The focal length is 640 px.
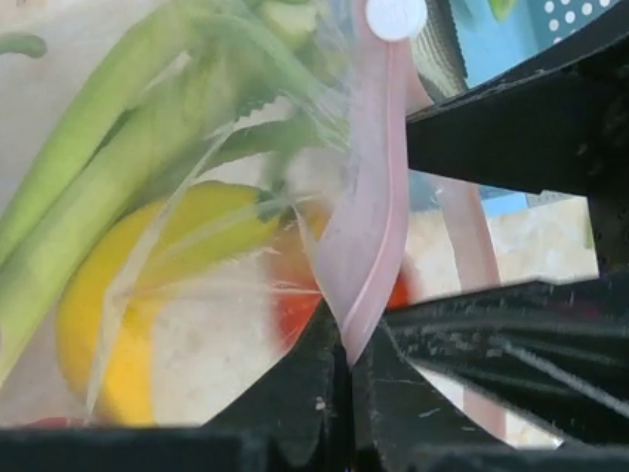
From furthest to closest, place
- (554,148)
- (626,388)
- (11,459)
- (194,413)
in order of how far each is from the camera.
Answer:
(194,413) → (554,148) → (626,388) → (11,459)

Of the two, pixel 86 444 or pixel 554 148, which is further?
pixel 554 148

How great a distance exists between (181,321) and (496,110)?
0.24m

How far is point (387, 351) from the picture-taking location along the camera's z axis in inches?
4.44

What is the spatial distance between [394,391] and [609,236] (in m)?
0.14

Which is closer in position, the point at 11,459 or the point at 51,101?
the point at 11,459

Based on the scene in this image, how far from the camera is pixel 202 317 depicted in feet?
1.23

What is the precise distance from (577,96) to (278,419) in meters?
0.14

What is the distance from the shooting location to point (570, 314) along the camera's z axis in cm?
13.7

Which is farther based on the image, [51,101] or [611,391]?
[51,101]

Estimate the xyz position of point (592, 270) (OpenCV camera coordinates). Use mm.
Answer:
(233, 28, 522)

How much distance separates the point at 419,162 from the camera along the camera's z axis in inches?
8.26

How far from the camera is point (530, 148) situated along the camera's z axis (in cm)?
20.1

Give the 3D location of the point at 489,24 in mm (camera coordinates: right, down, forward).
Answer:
(137, -166, 495)

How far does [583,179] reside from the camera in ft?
0.69

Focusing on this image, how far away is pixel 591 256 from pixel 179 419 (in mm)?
357

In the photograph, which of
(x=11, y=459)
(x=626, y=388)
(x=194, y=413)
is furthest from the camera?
(x=194, y=413)

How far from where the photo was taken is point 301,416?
84 mm

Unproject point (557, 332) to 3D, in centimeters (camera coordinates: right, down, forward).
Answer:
(5.5, 2.2, 14.2)

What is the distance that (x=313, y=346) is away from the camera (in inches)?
4.51

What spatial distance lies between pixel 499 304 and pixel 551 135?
0.243ft

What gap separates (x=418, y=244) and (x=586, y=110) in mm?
265

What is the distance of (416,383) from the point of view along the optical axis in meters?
0.10
